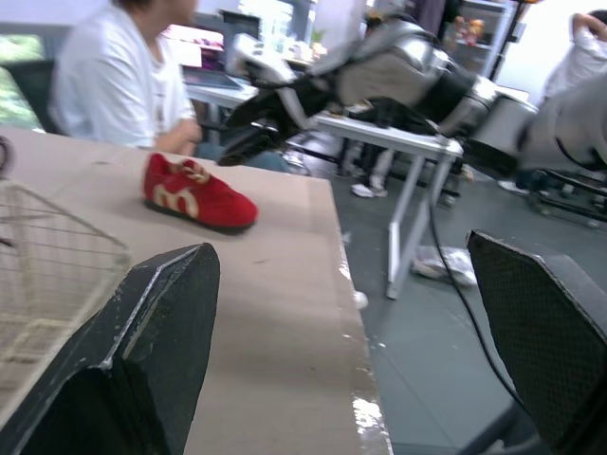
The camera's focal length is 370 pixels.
The camera sees the point at (318, 337) at a depth of 345mm.
From the viewpoint of this photo, the point at (36, 339) is 268mm away.
The point at (38, 119) appears at a camera distance of 937mm.
